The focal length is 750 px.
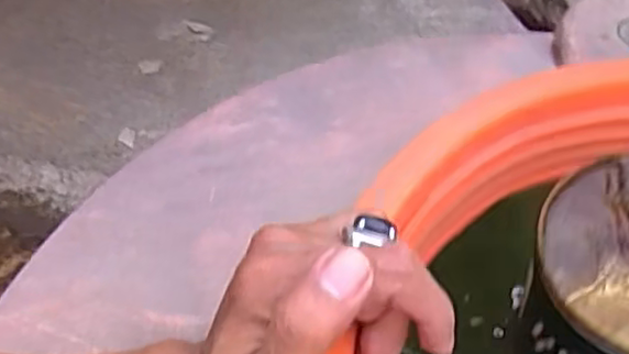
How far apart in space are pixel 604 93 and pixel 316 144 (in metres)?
0.168

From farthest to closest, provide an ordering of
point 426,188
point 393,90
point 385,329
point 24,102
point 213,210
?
point 24,102
point 393,90
point 213,210
point 426,188
point 385,329

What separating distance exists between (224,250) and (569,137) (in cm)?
19.7

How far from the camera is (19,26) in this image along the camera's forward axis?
79.30 inches

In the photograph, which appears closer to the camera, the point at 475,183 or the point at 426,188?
the point at 426,188

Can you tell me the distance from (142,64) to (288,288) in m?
1.752

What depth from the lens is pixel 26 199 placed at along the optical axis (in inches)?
65.40

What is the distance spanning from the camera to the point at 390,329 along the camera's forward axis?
27.5 centimetres

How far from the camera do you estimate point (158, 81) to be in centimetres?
188.7

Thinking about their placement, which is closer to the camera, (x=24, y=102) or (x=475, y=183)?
(x=475, y=183)

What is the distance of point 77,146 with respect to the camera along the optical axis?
170.5 centimetres

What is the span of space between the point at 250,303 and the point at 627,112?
261mm

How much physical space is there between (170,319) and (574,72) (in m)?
0.246

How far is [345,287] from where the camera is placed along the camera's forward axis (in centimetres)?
23.5

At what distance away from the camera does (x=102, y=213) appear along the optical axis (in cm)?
44.8

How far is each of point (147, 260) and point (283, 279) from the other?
176 millimetres

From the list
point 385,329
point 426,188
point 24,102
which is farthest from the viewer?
point 24,102

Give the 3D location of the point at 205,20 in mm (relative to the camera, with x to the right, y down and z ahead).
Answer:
(-295, -422, 2060)

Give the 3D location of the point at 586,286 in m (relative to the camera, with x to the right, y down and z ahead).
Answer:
(0.120, 0.048, 0.324)

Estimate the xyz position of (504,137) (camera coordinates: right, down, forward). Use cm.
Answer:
(9.7, -2.0, 38.0)

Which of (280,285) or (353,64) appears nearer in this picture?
(280,285)

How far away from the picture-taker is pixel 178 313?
1.215ft

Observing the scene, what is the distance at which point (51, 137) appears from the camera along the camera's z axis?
1.736 m
